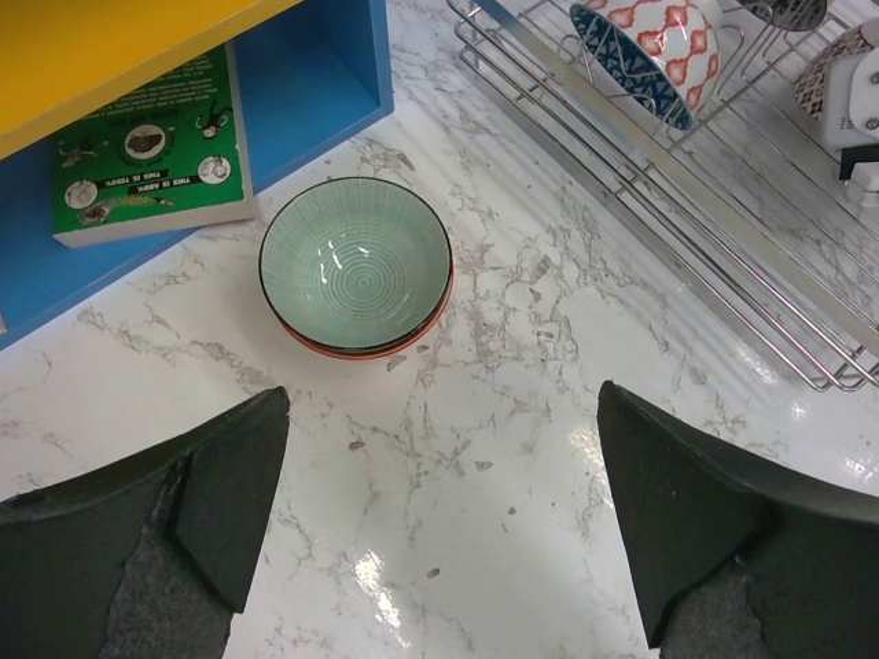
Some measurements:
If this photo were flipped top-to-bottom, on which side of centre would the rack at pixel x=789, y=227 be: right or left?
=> right
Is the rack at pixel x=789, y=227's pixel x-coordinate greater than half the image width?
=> yes
